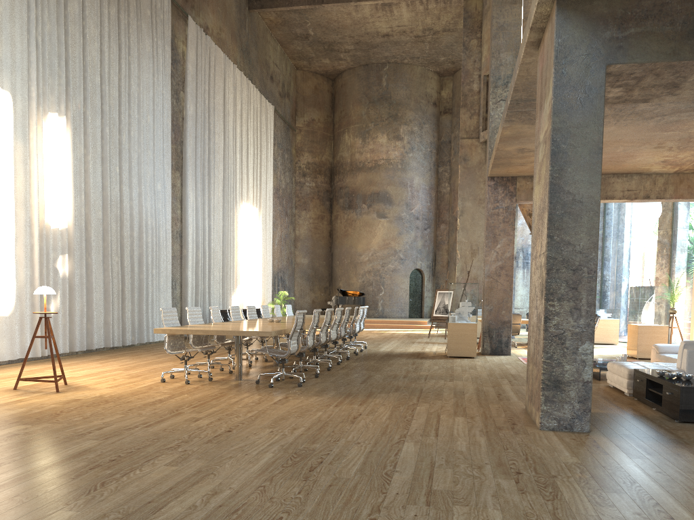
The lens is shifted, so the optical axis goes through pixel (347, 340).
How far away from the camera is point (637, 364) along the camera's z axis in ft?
25.9

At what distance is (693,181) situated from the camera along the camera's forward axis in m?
12.1

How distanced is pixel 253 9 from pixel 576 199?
19.3m

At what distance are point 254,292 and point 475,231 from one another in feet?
26.5

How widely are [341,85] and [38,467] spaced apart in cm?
2655

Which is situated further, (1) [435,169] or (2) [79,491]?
(1) [435,169]

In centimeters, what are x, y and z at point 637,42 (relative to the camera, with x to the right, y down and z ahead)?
(251, -258, 514)

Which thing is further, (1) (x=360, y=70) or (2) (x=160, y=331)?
(1) (x=360, y=70)

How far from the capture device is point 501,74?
1263cm

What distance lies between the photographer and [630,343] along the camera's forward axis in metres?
13.0

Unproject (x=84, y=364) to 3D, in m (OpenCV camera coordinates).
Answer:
(-4.47, 0.41, 10.13)

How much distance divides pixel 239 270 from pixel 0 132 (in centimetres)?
1084

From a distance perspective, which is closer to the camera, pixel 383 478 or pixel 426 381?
pixel 383 478

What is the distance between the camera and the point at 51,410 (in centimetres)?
607

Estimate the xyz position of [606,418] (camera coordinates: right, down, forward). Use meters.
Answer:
(2.67, 0.80, 6.12)

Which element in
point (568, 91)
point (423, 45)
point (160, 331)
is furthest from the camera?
point (423, 45)

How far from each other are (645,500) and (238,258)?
58.2 ft

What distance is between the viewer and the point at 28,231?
1022 centimetres

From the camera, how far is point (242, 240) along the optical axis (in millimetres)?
20270

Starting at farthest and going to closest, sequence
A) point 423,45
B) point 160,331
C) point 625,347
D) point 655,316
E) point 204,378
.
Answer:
point 655,316 > point 423,45 > point 625,347 > point 204,378 > point 160,331

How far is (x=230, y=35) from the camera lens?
19.3 meters

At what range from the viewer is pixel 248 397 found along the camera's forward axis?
703 cm

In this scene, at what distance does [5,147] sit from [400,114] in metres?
19.7
